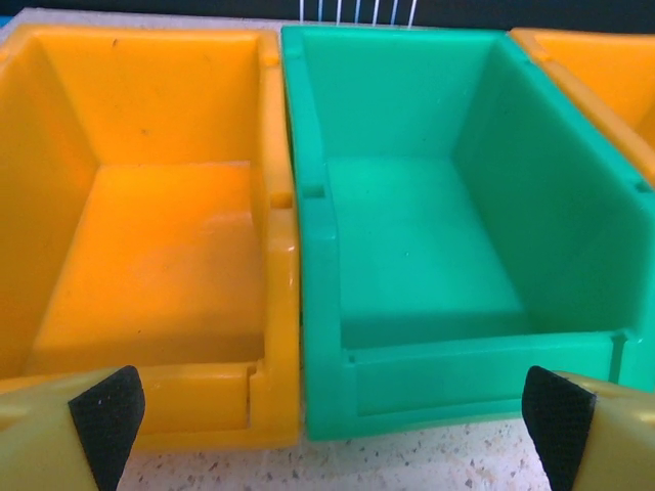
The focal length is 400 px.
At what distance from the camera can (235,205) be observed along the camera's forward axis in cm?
22.6

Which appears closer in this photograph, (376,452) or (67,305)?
(376,452)

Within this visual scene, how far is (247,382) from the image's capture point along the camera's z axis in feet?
0.394

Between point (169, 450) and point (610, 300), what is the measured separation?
160mm

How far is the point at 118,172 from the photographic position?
9.30 inches

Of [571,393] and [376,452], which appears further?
[376,452]

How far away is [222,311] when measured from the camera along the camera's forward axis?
182 millimetres

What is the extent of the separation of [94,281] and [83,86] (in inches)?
3.98

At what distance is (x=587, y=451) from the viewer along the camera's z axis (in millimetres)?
72

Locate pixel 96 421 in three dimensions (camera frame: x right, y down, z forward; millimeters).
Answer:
(-45, 34, 76)

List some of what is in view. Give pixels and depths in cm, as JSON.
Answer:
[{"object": "yellow bin", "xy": [274, 153], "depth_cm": 13.9}, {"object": "green bin", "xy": [430, 380], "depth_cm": 12.5}]

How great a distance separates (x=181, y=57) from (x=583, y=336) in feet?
0.692

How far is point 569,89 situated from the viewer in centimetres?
17.4

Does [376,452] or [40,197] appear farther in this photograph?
[40,197]

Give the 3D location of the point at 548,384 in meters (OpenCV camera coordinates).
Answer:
(0.047, 0.030, 0.084)

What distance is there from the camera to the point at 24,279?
166 mm

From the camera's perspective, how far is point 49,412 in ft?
0.223

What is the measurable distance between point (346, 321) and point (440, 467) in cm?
6.9
